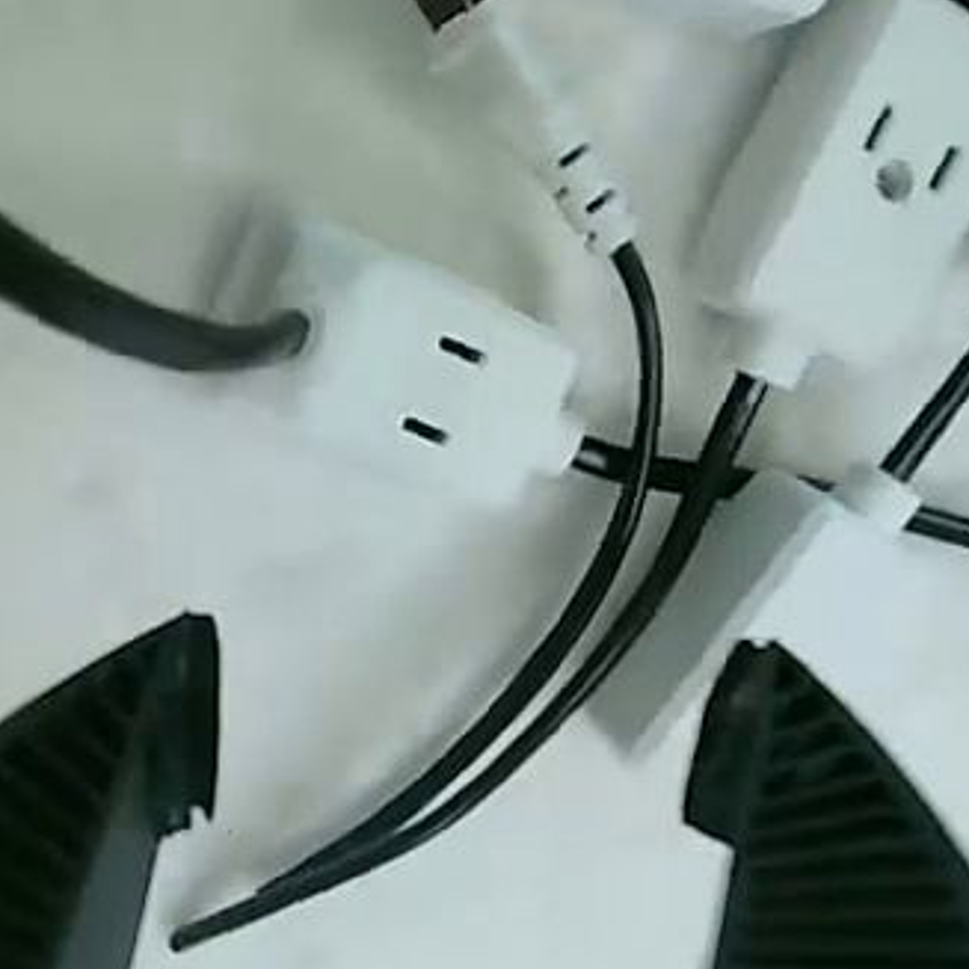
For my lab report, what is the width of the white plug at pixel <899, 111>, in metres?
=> 0.034 m.
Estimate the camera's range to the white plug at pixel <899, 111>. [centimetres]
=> 18.6 cm.
